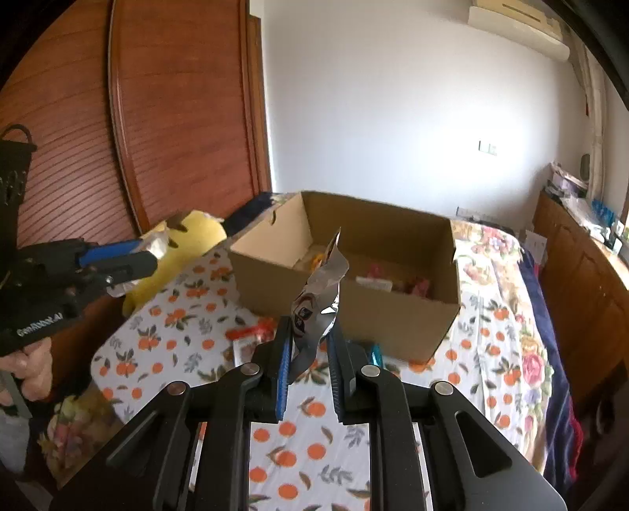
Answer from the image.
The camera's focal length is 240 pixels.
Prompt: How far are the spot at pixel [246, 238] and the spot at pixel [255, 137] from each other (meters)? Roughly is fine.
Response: Around 1.01 m

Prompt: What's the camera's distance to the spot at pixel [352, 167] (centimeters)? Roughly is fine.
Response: Around 200 cm

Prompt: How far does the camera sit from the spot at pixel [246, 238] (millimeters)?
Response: Around 355 mm

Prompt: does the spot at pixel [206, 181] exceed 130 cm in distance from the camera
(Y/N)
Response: N

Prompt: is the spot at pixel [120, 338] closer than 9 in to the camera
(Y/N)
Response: N

